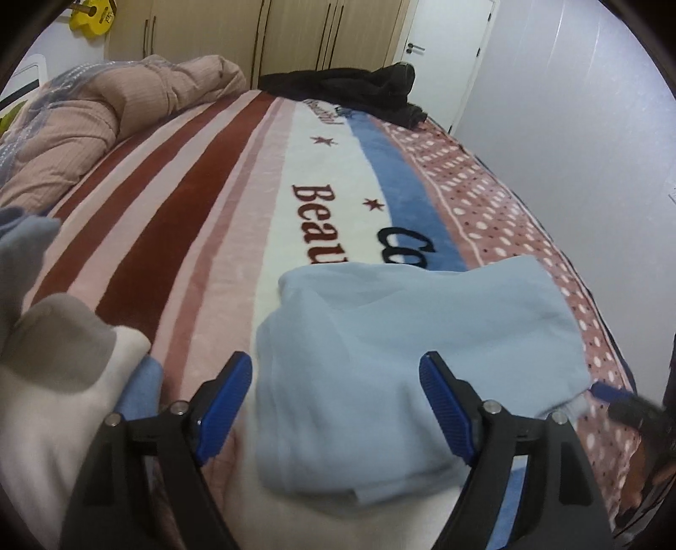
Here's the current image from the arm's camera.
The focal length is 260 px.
**What distance separates the point at (483, 206) from the camera? I need it in cm.**
38.9 cm or so.

**Quick one: depth of the point at (252, 121)? I need it in cm.**
It's about 49.1 cm away.

**Can you tell how far the point at (301, 468) is from the camera? I need it in cm.**
The camera is 10.4 cm from the point at (301, 468).

**Less than 20 cm from the camera: is that where the point at (406, 234) is? (yes/no)**
No.

**The point at (269, 363) — depth? I need it in cm.**
The point at (269, 363) sits about 14.7 cm away.

**Who's farther from the camera here, the point at (505, 244) or the point at (325, 443)?**
It's the point at (505, 244).

